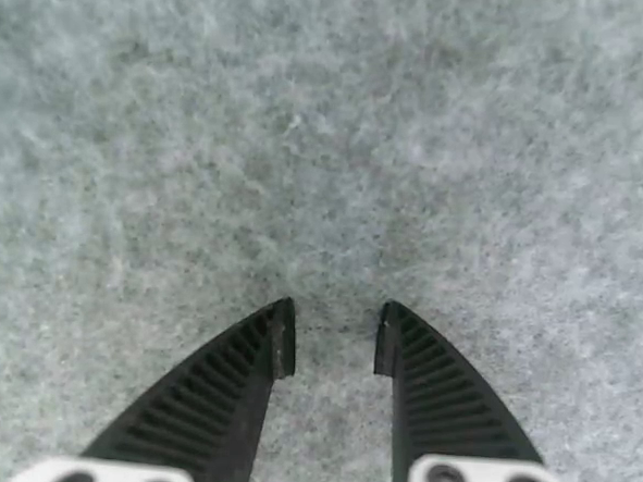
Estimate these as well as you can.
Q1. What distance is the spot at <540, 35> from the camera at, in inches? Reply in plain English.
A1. The spot at <540, 35> lies at roughly 3.9 inches from the camera.

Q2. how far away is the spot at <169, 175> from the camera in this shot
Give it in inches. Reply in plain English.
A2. From where the picture was taken, the spot at <169, 175> is about 4.1 inches away.

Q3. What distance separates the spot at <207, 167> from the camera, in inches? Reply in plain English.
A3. The camera is separated from the spot at <207, 167> by 4.1 inches.

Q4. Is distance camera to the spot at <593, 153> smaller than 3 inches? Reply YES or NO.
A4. NO

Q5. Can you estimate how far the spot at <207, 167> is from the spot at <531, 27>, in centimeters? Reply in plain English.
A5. From the spot at <531, 27> to the spot at <207, 167> it is 7.1 centimeters.

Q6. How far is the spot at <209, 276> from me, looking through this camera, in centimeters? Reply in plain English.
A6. From the viewpoint of this photo, the spot at <209, 276> is 11.1 centimeters away.

